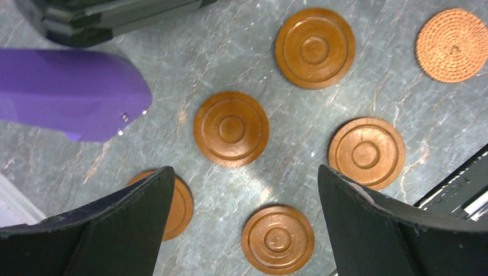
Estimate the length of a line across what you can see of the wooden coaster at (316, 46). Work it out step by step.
Actual size ≈ 10.8 cm
Opposite edges: (275, 48), (354, 48)
Size in pixels = 354 - 275 = 79 px
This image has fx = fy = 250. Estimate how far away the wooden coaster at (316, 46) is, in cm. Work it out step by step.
Distance = focal length * actual size / size in pixels = 250 * 10.8 / 79 = 34.2 cm
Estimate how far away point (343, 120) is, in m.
0.361
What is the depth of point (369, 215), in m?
0.085
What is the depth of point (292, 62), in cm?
34.6
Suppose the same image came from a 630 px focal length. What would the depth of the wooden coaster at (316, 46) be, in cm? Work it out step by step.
Distance = focal length * actual size / size in pixels = 630 * 10.8 / 79 = 86.1 cm
